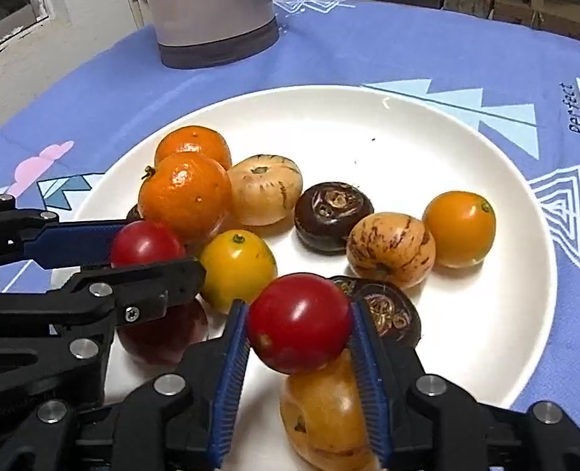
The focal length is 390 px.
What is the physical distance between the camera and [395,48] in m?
0.391

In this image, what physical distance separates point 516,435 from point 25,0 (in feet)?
5.264

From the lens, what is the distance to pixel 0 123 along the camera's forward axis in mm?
994

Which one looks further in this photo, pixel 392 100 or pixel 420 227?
pixel 392 100

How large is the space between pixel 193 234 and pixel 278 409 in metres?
0.085

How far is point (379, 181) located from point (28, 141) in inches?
14.62

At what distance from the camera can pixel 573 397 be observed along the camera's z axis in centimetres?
13.8

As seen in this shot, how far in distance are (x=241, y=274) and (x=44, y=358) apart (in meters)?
0.100

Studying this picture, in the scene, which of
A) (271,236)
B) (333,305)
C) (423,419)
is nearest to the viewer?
(423,419)

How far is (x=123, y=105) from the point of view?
376 millimetres

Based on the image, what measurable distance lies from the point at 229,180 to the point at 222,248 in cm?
3.8

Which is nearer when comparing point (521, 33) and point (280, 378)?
point (280, 378)

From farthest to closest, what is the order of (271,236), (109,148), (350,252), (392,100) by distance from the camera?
(109,148)
(392,100)
(271,236)
(350,252)

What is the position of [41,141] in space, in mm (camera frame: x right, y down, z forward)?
(-266, -96, 350)

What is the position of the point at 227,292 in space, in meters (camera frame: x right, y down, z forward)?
(-0.027, 0.025, 0.166)

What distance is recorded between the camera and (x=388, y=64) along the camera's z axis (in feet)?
1.203

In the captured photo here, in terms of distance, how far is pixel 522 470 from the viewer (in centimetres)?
5.7

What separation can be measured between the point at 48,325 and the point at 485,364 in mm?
156

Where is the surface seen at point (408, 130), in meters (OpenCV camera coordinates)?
(0.079, -0.070, 0.246)

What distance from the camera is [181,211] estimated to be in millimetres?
166

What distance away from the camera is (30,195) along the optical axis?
0.291 meters

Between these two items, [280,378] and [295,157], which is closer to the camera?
[280,378]

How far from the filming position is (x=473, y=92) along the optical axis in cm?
32.0
